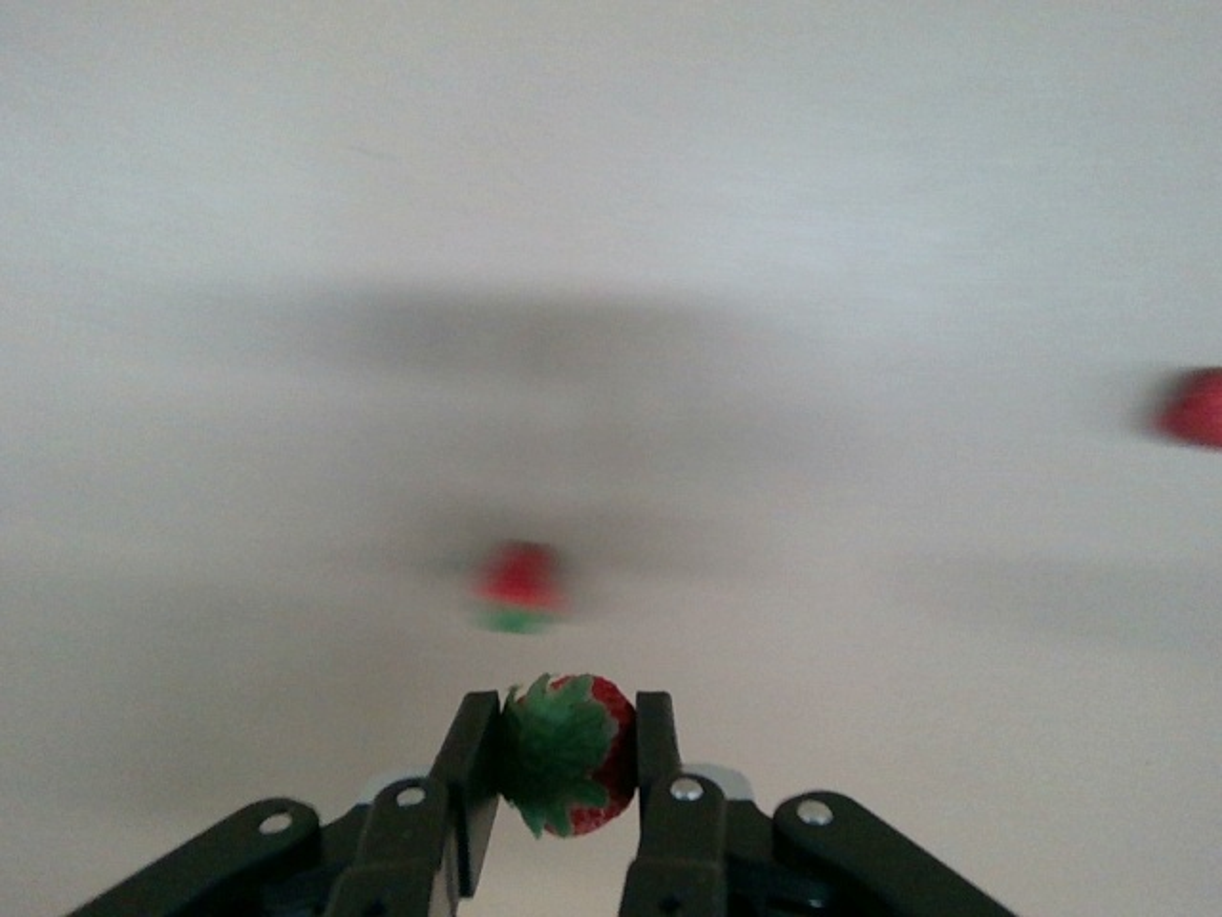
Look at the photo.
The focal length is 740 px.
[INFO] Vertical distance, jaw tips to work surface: 16.1 cm
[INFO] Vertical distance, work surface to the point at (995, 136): 0.0 cm
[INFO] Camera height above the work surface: 30.2 cm
